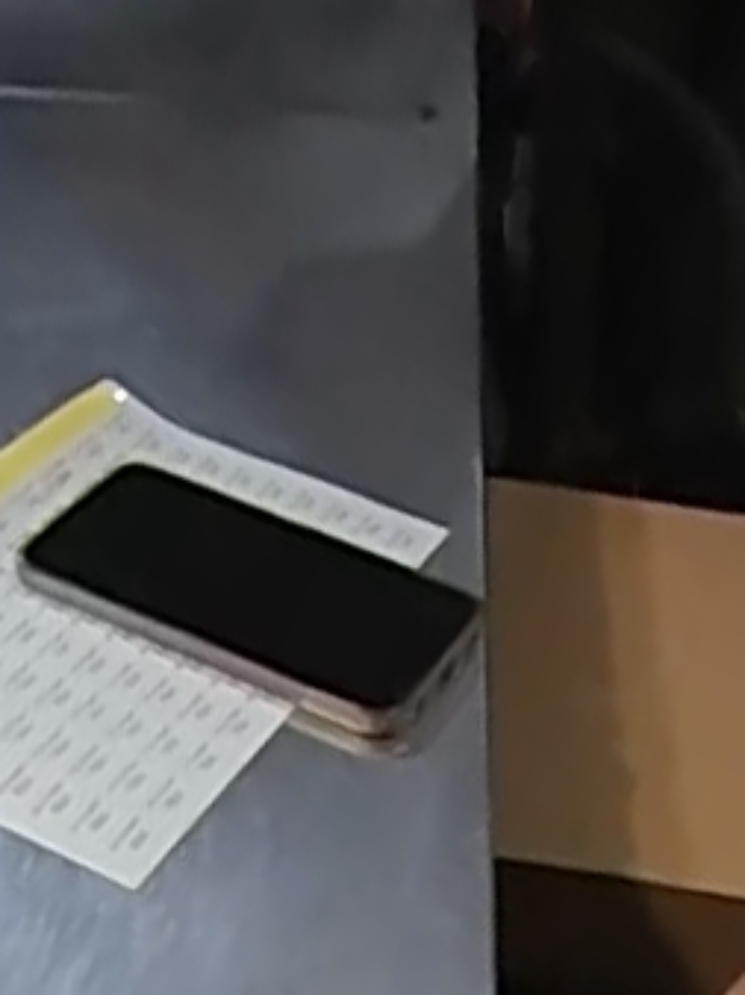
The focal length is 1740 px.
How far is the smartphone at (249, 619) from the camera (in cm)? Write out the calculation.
Edge pixels: (60, 511), (444, 686)
True size across the line of sight ≈ 15.5 cm
Size in pixels = √((444 - 60)² + (686 - 511)²) = 422 px
Depth = focal length × true size / size in pixels = 1740 × 15.5 / 422 = 63.9 cm
